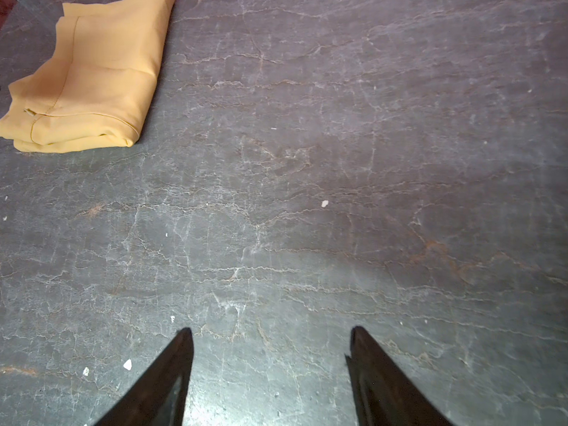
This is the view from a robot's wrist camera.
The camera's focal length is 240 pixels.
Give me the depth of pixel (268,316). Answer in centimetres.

21.9 cm

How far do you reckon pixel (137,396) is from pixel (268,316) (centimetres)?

16.5 cm

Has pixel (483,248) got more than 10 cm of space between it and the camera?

yep

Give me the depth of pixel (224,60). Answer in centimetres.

30.1 cm

